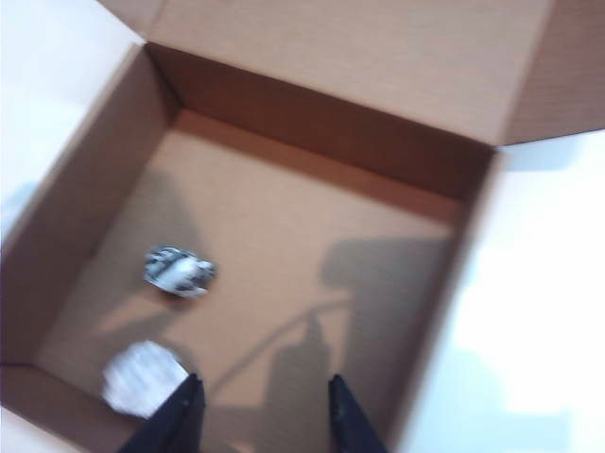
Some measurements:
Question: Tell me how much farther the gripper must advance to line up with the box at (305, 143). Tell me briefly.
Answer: Approx. 0.192 meters.

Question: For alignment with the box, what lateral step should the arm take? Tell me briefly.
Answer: It's 0.004 meters to the right.

